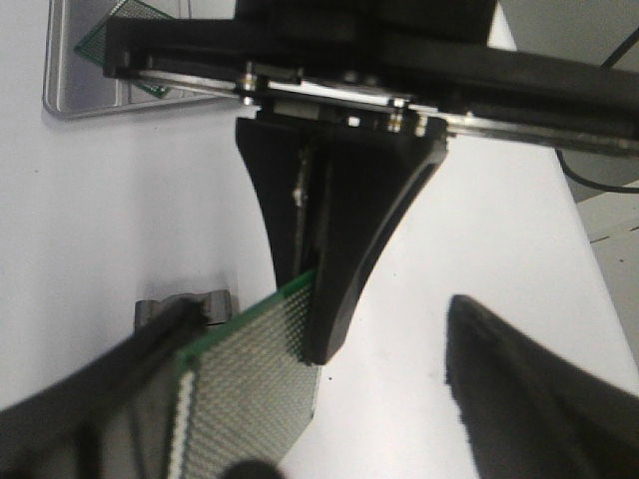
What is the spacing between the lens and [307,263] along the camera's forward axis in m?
0.135

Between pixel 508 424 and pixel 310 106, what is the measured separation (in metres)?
0.081

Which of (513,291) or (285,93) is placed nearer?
(285,93)

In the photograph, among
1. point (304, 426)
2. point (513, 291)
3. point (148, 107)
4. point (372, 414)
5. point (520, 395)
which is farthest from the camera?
point (148, 107)

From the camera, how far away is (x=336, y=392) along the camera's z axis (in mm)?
269

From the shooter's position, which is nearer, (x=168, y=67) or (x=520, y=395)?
(x=520, y=395)

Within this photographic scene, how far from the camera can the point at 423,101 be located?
11.3 cm

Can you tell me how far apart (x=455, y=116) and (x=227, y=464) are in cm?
9.6

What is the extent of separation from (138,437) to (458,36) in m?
0.097

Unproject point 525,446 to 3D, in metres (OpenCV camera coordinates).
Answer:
(0.034, 0.038, 0.082)

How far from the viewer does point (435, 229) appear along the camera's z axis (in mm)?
301

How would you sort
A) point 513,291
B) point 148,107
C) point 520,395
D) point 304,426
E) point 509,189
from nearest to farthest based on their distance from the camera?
point 520,395 < point 304,426 < point 513,291 < point 509,189 < point 148,107

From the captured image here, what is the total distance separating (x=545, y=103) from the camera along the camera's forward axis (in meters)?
0.109

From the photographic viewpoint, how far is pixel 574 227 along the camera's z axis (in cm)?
29.8

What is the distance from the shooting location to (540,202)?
30.5cm

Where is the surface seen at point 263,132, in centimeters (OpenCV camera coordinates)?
(-1.5, -2.2, 12.5)

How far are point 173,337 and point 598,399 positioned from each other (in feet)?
0.235

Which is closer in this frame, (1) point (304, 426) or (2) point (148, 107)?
(1) point (304, 426)

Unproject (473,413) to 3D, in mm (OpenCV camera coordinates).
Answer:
(32, 41, 103)

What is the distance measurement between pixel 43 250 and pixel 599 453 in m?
0.316

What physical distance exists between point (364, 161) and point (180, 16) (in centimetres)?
30.0

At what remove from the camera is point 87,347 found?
0.282m

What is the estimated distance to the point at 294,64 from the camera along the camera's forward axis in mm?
122
